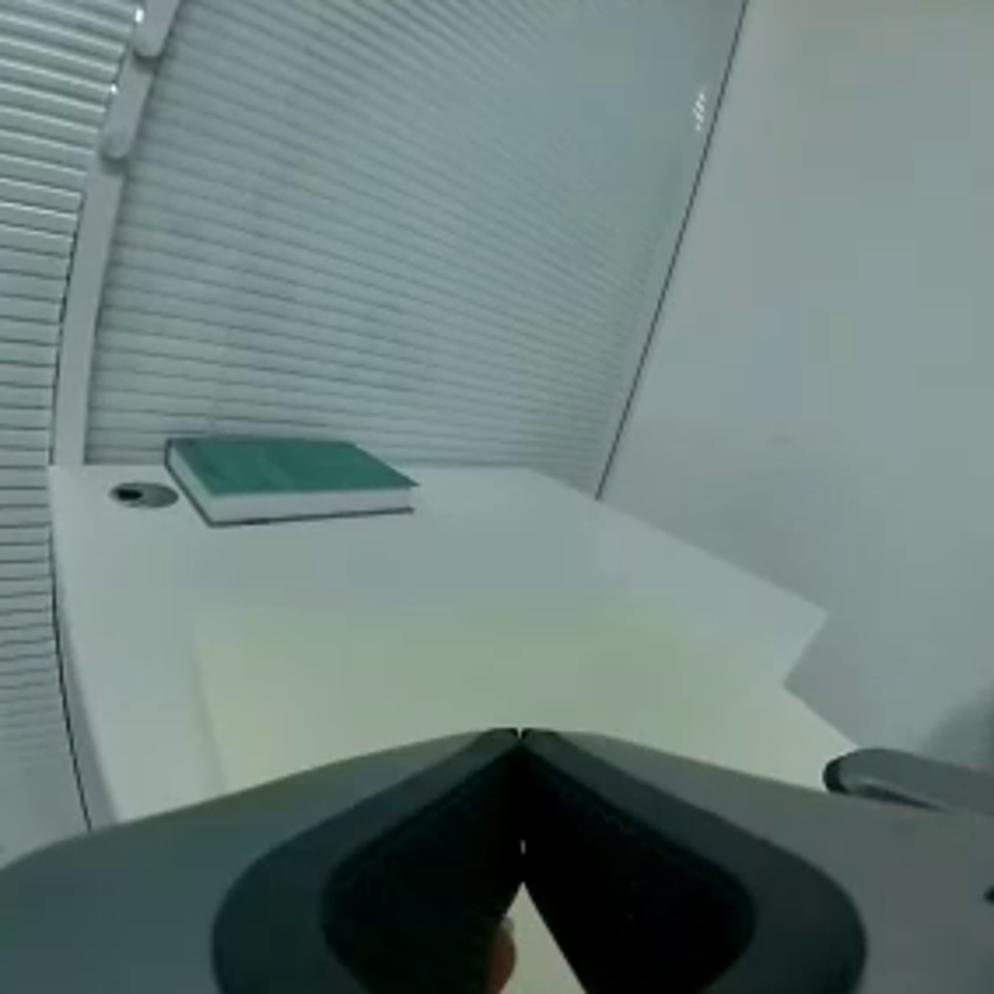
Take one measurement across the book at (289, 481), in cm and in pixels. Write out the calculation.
Actual size ≈ 26.8 cm
Endpoints: (176, 481), (411, 481)
Apparent size = 411 − 176 = 235 px
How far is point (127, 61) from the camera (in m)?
0.370
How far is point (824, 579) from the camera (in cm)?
104.5
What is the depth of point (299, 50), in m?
0.498
